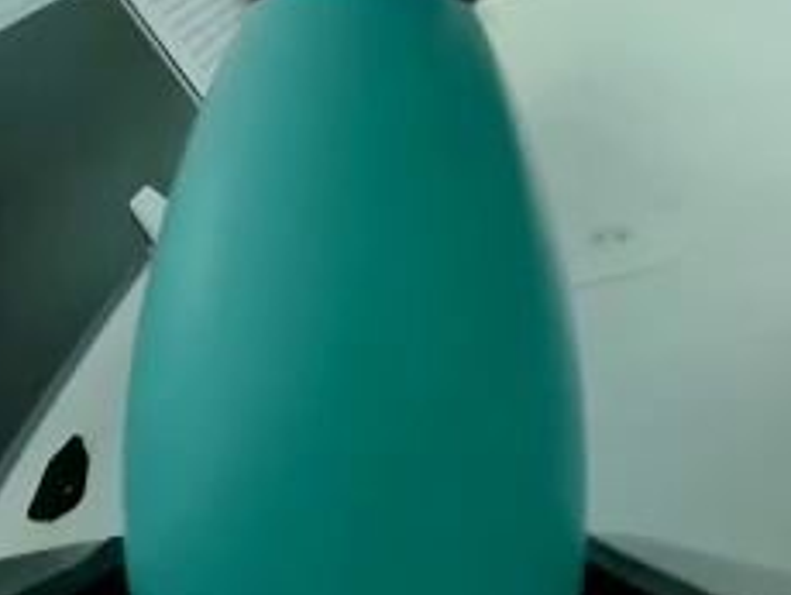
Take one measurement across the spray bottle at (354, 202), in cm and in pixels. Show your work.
Physical span ≈ 5.3 cm
Endpoints: (170, 202), (538, 202)
Span in the image = 538 - 170 = 368 px
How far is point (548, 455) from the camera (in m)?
0.068
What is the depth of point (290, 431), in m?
0.062
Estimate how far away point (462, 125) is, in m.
0.068
